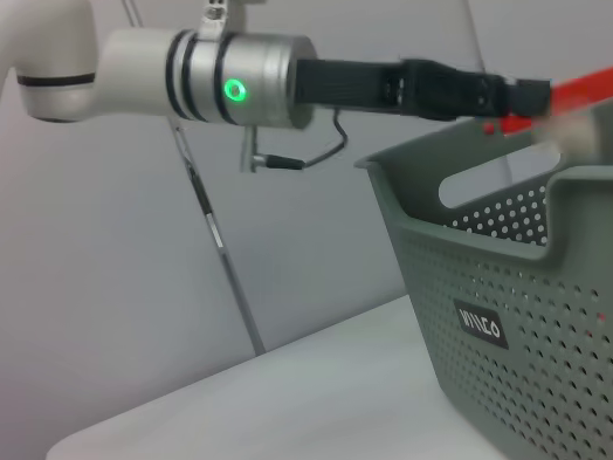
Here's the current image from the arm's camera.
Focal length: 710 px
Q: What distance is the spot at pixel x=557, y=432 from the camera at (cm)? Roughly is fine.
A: 35 cm
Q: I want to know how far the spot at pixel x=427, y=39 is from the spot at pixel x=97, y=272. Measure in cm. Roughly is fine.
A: 44 cm
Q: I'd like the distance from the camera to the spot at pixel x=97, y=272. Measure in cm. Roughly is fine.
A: 76 cm
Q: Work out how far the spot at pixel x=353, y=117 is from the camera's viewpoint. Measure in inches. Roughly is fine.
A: 31 in
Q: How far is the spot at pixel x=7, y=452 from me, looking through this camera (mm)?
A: 776 mm
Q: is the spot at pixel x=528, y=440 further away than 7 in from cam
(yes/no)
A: Yes
